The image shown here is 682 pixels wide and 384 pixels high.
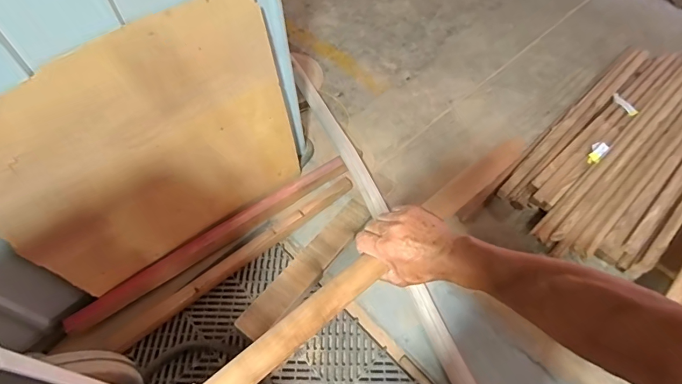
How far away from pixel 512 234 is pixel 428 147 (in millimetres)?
494

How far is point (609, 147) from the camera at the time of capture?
1.474 meters

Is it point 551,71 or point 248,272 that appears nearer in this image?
point 248,272

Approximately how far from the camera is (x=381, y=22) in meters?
2.260

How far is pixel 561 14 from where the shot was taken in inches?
85.37

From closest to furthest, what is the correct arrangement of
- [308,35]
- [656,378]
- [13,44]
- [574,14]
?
1. [656,378]
2. [13,44]
3. [574,14]
4. [308,35]

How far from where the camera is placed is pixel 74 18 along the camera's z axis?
34.50 inches

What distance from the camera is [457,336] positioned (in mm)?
1280

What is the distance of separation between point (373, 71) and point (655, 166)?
126.7 centimetres

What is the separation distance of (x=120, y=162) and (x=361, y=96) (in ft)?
3.829

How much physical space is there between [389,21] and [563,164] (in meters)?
1.276

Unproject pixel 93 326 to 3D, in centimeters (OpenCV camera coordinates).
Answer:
(-86.8, 47.3, 140.7)

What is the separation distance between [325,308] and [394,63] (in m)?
1.856

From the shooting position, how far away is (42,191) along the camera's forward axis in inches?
42.09

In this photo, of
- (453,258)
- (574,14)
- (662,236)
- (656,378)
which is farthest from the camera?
(574,14)

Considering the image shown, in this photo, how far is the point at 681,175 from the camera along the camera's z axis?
55.23 inches

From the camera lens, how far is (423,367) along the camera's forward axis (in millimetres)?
1281

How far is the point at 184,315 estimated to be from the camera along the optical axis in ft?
4.687

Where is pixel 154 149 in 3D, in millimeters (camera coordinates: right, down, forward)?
(-551, -126, 1182)

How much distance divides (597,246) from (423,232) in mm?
1130

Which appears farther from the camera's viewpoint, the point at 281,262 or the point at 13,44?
the point at 281,262

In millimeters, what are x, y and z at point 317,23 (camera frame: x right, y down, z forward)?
(-137, -987, 2354)

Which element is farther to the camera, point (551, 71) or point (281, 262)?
point (551, 71)
